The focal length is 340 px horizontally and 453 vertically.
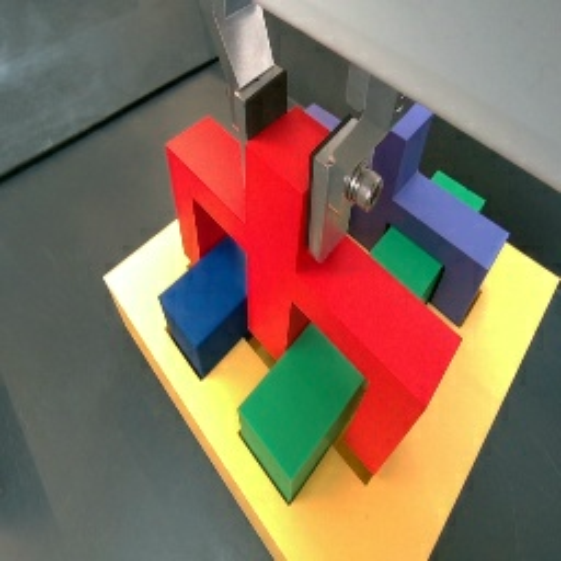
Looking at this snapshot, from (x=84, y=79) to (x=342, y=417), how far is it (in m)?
0.427

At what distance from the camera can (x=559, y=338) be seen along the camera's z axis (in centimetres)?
27.9

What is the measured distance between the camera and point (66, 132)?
0.401 meters

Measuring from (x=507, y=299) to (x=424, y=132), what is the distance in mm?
106

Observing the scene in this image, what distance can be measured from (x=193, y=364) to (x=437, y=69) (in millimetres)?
175

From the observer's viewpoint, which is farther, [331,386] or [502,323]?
[502,323]

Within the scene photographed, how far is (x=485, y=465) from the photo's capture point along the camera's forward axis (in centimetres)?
23.2

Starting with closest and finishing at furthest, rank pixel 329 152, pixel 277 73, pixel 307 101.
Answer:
pixel 329 152 → pixel 277 73 → pixel 307 101

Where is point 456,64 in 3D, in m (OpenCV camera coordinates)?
(0.035, -0.031, 0.064)

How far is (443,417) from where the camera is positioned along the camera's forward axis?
19.2cm

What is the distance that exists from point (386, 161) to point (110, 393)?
0.232 meters

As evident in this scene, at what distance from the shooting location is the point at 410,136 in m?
0.194

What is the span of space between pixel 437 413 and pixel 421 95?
0.529 feet

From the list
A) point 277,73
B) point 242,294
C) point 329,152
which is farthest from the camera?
point 242,294

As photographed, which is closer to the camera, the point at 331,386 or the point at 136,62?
the point at 331,386

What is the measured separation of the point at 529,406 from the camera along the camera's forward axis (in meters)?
0.252

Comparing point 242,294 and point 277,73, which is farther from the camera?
point 242,294

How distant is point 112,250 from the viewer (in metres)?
0.326

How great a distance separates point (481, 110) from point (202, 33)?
0.509m

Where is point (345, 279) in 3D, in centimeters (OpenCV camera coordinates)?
(3.0, 0.0, 14.5)

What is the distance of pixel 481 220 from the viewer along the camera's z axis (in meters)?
0.207

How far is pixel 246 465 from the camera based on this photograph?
18.0cm

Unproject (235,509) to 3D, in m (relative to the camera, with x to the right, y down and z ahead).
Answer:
(-0.025, 0.111, 0.219)
